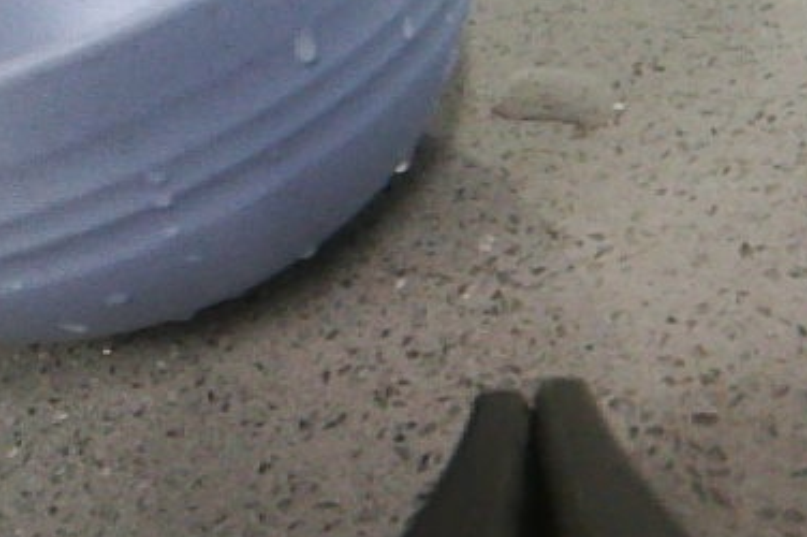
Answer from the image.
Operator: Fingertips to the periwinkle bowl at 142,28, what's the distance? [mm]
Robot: 69 millimetres.
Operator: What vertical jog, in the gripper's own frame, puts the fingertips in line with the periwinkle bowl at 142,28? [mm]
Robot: Up by 44 millimetres.
